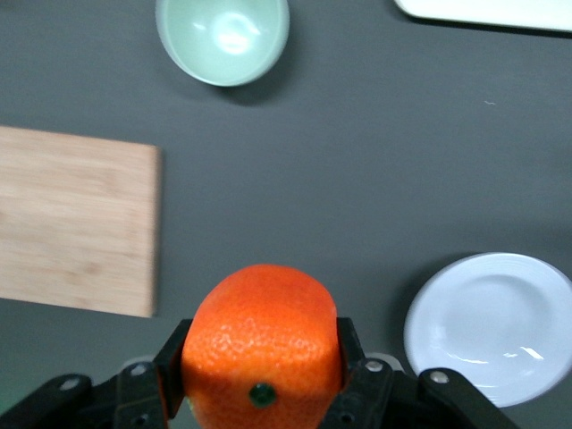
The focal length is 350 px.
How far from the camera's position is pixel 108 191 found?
0.450m

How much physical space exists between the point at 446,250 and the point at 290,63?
12.35 inches

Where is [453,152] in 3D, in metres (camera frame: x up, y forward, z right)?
(0.083, 0.434, 0.208)

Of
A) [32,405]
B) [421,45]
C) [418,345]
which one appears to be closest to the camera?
[32,405]

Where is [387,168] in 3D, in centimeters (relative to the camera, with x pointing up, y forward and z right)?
(6.4, 44.2, 12.6)

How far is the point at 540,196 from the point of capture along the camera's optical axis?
1.441 ft

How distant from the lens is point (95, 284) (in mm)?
479

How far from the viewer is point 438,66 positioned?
0.415 meters

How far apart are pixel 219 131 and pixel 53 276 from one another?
1.016 feet

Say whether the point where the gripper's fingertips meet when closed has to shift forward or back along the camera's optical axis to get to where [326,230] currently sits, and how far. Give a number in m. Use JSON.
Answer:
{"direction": "forward", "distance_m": 0.297}

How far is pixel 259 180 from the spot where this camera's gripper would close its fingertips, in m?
0.310

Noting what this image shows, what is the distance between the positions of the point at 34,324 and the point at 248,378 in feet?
1.795

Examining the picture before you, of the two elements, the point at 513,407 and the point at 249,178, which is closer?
the point at 249,178

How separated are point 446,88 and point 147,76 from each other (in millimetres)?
371

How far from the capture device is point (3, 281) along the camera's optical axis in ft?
1.589

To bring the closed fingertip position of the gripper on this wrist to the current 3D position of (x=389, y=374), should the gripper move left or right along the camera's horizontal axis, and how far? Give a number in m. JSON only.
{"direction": "right", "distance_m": 0.042}

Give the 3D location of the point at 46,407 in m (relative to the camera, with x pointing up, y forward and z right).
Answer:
(-0.052, 0.094, -0.066)

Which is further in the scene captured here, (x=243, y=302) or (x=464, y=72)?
(x=464, y=72)

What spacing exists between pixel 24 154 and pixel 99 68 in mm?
149

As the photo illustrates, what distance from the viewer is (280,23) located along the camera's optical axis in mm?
371

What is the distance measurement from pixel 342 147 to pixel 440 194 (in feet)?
0.460

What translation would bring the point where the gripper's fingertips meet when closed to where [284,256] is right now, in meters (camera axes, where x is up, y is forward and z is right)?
(0.011, 0.307, 0.005)

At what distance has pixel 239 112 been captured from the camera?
1.431 ft

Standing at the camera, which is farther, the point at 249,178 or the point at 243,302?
the point at 249,178

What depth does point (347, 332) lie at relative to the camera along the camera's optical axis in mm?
140

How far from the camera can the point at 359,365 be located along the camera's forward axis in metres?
0.116

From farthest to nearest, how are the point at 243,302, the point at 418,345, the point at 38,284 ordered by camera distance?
1. the point at 38,284
2. the point at 418,345
3. the point at 243,302
